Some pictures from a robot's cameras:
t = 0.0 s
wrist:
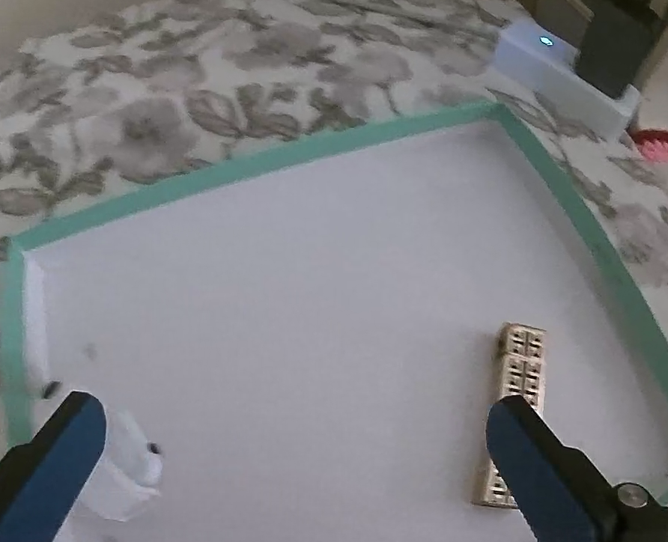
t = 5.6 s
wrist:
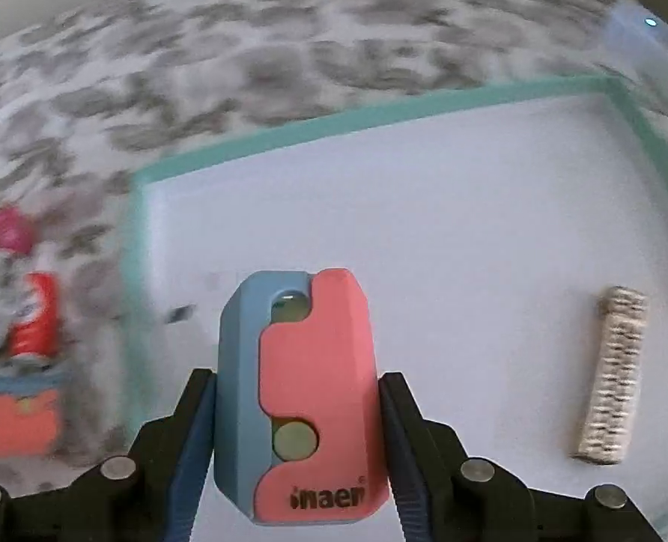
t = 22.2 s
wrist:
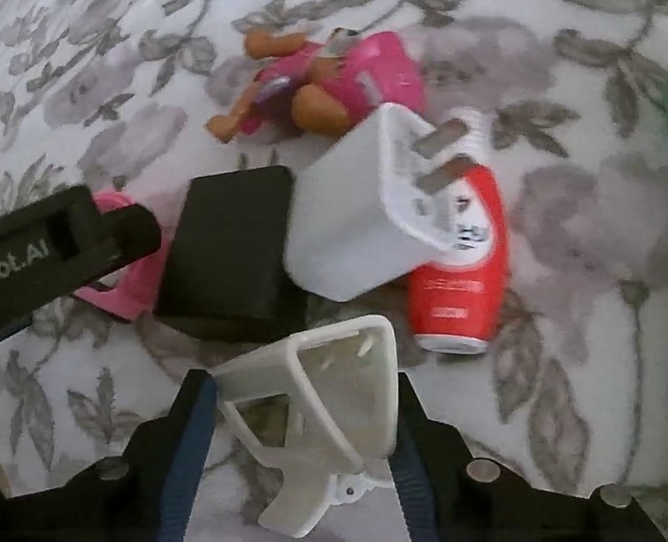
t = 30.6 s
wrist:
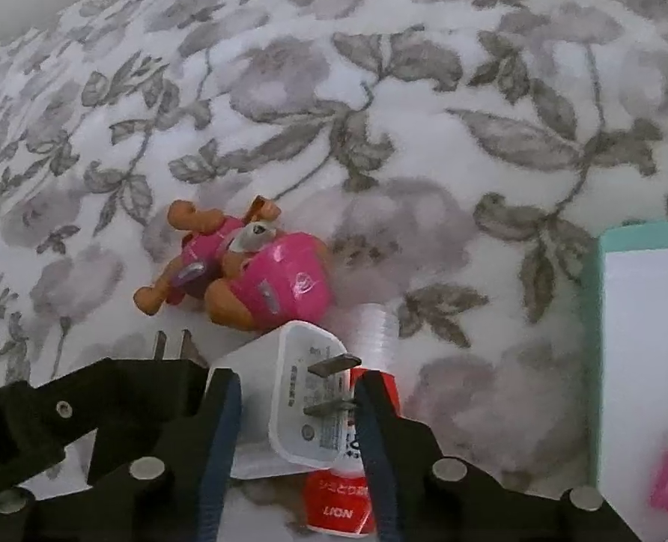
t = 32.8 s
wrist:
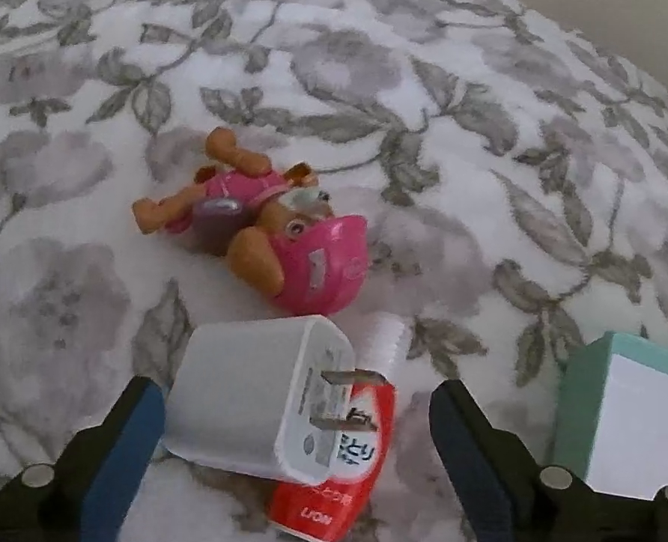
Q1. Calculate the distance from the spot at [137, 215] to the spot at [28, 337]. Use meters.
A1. 0.059

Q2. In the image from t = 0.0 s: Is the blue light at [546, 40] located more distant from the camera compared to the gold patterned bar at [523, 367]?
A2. yep

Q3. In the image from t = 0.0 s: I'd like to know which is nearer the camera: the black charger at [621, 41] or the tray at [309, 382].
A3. tray

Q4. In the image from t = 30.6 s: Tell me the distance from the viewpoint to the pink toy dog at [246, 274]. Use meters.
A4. 0.144

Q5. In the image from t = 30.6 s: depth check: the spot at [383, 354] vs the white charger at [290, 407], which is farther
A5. spot at [383, 354]

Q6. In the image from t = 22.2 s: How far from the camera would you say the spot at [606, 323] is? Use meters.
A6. 0.115

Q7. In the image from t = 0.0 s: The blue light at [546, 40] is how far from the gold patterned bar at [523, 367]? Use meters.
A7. 0.245

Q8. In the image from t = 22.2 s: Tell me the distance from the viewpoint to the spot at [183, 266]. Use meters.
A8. 0.134

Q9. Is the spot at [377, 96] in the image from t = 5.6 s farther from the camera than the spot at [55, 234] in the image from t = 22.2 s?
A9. yep

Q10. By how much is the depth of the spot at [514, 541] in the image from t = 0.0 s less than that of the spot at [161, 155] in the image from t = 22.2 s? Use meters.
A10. 0.031

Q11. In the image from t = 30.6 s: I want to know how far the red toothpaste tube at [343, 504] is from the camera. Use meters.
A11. 0.122

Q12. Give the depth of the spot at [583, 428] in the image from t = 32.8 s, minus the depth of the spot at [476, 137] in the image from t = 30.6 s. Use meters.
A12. -0.051

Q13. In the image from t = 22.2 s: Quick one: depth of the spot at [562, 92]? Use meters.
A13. 0.139

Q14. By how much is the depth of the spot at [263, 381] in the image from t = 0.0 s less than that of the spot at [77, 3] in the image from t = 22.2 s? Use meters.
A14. 0.105

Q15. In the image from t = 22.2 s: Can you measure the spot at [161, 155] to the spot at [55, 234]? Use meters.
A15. 0.116

